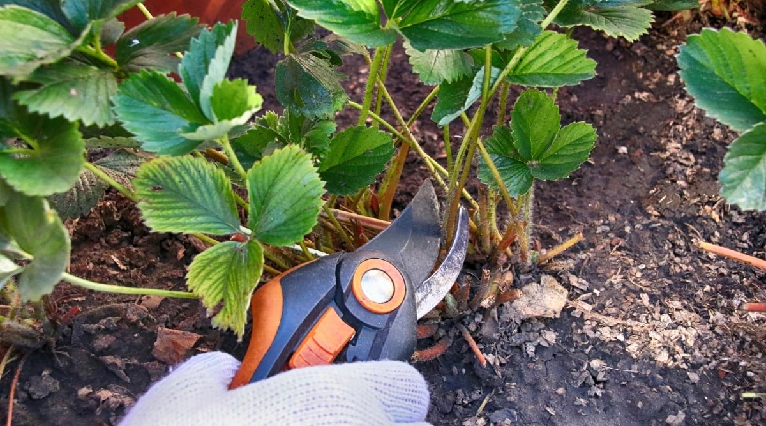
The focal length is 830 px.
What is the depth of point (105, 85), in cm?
35.2
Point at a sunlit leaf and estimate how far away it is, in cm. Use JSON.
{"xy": [186, 196], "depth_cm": 36.3}
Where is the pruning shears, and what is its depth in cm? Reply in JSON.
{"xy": [355, 298], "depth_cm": 40.1}
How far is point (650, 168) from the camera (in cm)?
55.1
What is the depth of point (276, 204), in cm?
36.7
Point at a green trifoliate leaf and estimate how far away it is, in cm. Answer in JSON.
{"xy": [535, 144], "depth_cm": 42.4}
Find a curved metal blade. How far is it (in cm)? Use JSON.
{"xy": [444, 269], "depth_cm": 43.6}
